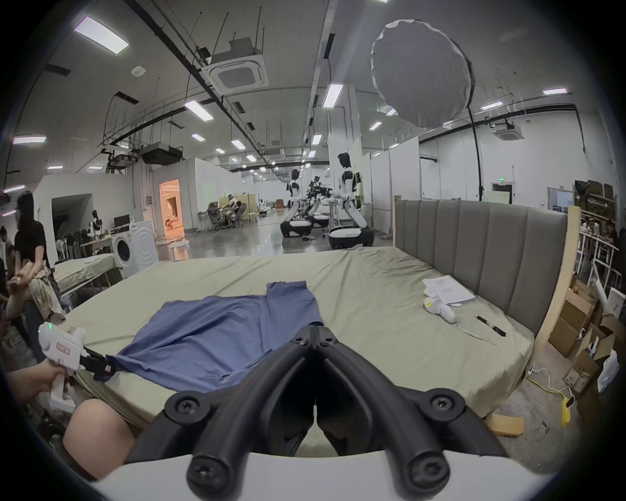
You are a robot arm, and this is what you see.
Which is closest to the camera between point column 335, row 128 and point column 376, row 173? Return JSON.

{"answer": "point column 376, row 173"}

How far is point column 269, row 256 from me, looking through this camera (centimeters)? Return JSON.

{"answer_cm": 123}

Answer this for the image: point column 351, row 138 closer to the camera than point column 428, row 163? Return JSON.

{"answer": true}

What distance separates point column 169, row 130 from the camera (centimeters)? Return JSON.

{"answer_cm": 552}

